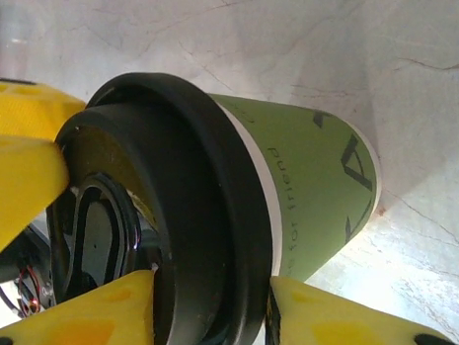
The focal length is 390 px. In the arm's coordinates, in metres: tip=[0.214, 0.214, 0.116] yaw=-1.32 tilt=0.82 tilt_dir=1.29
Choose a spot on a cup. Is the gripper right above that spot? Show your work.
Cup: at (310, 188)
Spot straight below the gripper: (212, 296)
Gap right in the picture ≈ 0.004 m
Gap up in the picture ≈ 0.022 m
Picture right, in the arm's axes = (cos(yaw), sin(yaw)) = (cos(-1.32), sin(-1.32)) = (0.248, -0.969)
Picture up, in the arm's axes = (-sin(yaw), cos(yaw)) = (0.969, 0.248)
Move = gap right × picture right + gap up × picture up = 0.004 × (0.248, -0.969) + 0.022 × (0.969, 0.248) = (0.022, 0.002) m
Goal = tip + move = (0.214, 0.214) + (0.022, 0.002) = (0.236, 0.216) m
Distance to move = √(0.022² + 0.002²) = 0.022 m
Lined up (within 0.02 m)? 0.022 ≥ 0.02, so no
